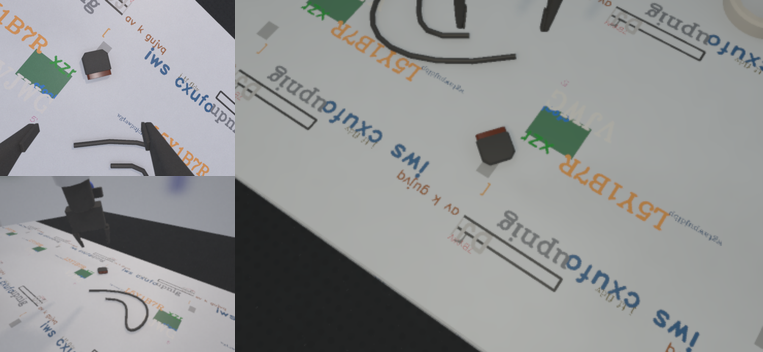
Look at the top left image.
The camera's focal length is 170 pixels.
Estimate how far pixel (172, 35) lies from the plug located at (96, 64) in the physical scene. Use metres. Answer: Somewhere around 0.118 m.
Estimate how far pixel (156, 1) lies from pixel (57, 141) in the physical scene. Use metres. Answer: Somewhere around 0.232 m.
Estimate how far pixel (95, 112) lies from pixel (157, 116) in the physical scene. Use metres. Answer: Somewhere around 0.089 m.
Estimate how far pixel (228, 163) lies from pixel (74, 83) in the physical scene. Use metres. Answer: Somewhere around 0.264 m.
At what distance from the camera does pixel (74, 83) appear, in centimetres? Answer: About 22.5 cm.
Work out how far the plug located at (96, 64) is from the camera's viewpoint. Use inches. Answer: Depth: 8.7 in.
